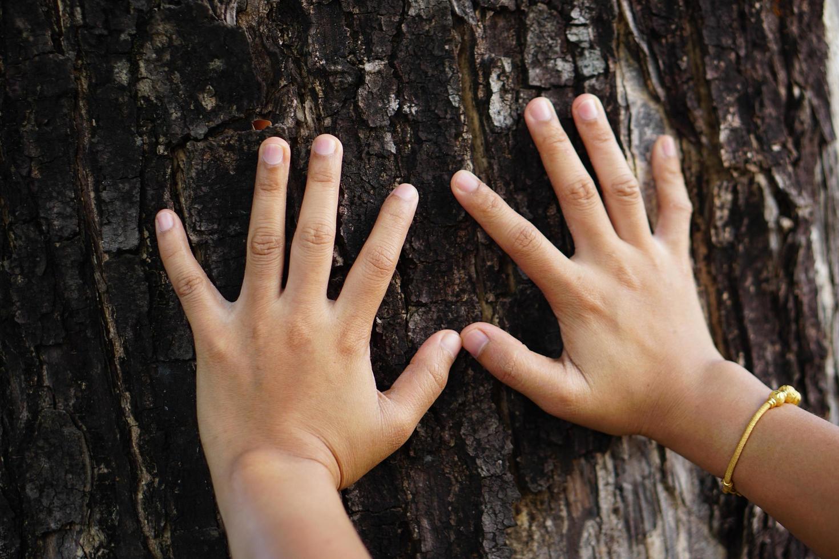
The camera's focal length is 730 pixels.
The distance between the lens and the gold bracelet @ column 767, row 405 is 35 centimetres.
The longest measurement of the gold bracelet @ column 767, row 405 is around 6 centimetres.
